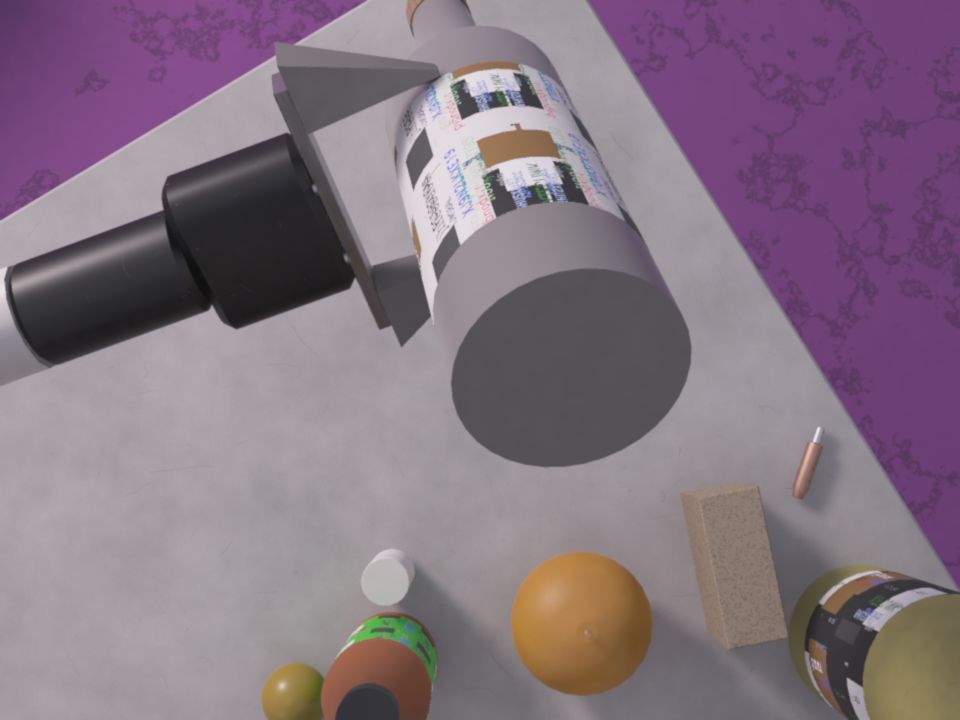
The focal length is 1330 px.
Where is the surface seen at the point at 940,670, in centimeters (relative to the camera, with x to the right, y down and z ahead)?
(19.5, 13.2, 56.6)

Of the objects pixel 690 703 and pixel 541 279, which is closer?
pixel 541 279

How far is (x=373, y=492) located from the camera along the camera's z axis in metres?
0.807

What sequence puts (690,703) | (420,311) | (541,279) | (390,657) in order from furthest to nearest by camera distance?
(690,703) → (390,657) → (420,311) → (541,279)

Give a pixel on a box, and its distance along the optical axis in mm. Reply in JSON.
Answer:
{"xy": [734, 565], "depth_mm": 738}

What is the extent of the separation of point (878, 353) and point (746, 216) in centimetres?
20.2

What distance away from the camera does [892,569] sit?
80.5cm

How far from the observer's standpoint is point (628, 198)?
0.818m

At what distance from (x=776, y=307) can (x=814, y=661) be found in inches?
8.38

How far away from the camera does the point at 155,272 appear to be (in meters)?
0.517

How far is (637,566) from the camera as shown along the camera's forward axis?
805 millimetres

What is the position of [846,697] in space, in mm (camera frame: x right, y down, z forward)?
(187, 173, 682)

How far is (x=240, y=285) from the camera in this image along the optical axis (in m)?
0.530

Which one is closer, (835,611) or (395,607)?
(835,611)

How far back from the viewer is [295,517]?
0.806 metres

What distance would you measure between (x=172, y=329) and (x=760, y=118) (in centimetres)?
82.8

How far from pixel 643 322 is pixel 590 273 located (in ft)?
0.086

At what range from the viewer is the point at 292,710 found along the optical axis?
0.760 m

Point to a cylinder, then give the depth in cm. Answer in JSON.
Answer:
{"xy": [388, 577], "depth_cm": 74.4}
